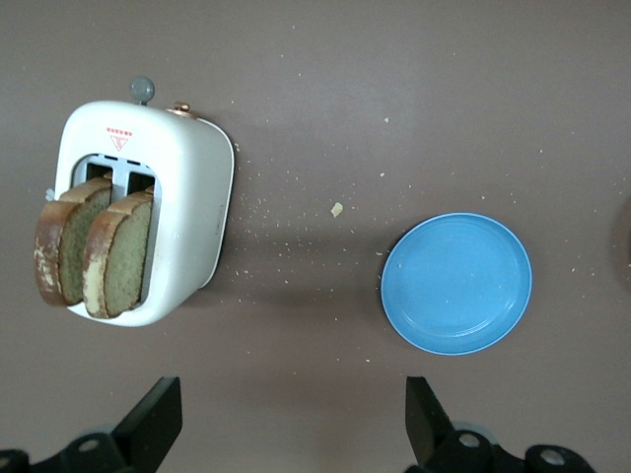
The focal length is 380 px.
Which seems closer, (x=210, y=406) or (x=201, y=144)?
(x=201, y=144)

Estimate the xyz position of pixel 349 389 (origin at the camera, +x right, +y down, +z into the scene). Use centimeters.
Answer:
(4.6, 22.2, 56.6)

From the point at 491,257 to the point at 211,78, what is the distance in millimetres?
435

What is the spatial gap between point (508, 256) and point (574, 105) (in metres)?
0.204

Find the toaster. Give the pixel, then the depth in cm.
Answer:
[181, 187], 35.9 cm

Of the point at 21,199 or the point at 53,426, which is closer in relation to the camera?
the point at 21,199

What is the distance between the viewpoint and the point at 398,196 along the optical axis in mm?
506

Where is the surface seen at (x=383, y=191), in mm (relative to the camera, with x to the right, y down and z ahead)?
(85, -65, 505)

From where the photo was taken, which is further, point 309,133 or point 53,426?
point 53,426

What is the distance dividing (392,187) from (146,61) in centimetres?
35.7

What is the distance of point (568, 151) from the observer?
485 mm

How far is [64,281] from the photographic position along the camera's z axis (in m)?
0.312

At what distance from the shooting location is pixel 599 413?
0.556m

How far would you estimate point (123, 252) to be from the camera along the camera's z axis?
326mm

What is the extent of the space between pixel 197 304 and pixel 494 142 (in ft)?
1.509

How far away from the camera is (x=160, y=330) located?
56.0 centimetres

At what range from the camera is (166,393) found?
5.33 inches

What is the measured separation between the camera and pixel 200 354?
0.565 meters
